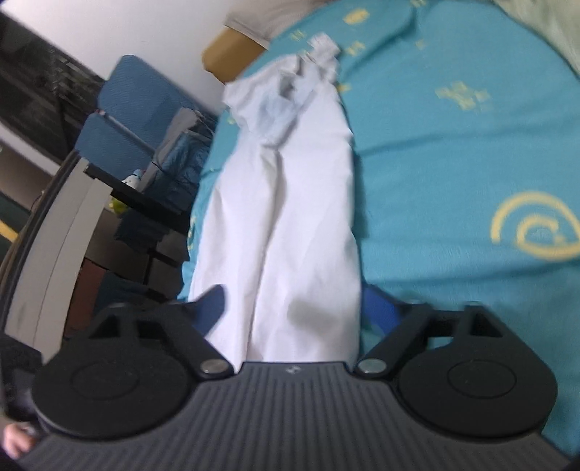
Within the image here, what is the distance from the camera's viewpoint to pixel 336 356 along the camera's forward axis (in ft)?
0.536

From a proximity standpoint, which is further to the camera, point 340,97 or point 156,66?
point 156,66

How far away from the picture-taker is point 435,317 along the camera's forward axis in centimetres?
8.1

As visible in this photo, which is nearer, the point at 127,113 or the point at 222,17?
the point at 222,17

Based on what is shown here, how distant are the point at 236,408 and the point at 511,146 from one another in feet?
0.824

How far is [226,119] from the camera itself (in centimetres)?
72.5

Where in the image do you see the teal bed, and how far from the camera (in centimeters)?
(453, 152), 20.3 centimeters

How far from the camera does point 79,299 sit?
88.6 cm

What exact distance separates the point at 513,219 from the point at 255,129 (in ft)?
1.174

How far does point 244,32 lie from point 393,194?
0.987 metres

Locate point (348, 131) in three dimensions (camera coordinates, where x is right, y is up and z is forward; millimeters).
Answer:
(62, 109, 295)

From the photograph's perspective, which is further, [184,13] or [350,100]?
[184,13]

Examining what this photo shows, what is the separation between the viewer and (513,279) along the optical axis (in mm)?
129

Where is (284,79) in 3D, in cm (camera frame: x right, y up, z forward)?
(-1.7, 23.3, 38.8)

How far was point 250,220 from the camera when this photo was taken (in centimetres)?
30.4

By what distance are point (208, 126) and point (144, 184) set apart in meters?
0.391

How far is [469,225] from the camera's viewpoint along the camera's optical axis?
16.8 cm

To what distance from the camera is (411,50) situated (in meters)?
0.323
